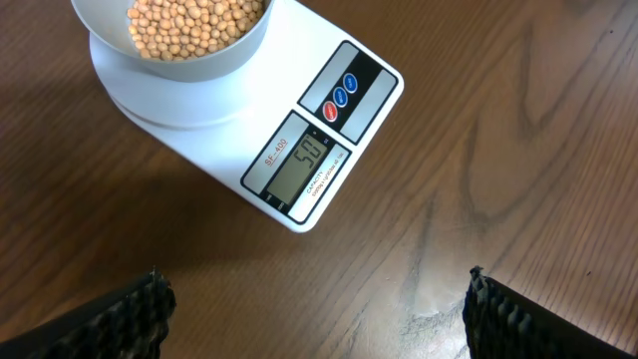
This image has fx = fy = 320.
Please estimate how far the spot at (553, 291) lies from the spot at (147, 168). Report lengths in centimeters. Reply in plain English. -> About 32.9 centimetres, straight-line.
Guess how far the spot at (559, 276) is from the lens. Report lengths in centimeters. Reply in plain English. -> It's about 25.5 centimetres away.
How far off is the spot at (147, 168) from whoever took this picture, in centimeters? Reply in plain English. -> Close to 24.4 centimetres.
In this picture, how far from the camera is the spot at (553, 291), in centimeters? Reply in plain English. -> Estimated at 25.2 centimetres.
What's the distance to the spot at (405, 333) from the camera position, in centimeters? Reply in plain English. -> 23.6 centimetres, roughly.
what depth is the spot at (464, 168) at
Report lengths in centimeters. Reply in plain English. -> 26.5 centimetres.
Guess how far the spot at (314, 236) is from the lens. Report lengths in centimeters. Reply in plain English. -> Somewhere near 24.4 centimetres.
quick q: the spot at (228, 291) under 10 centimetres from the cam? Reply YES or NO. -> NO
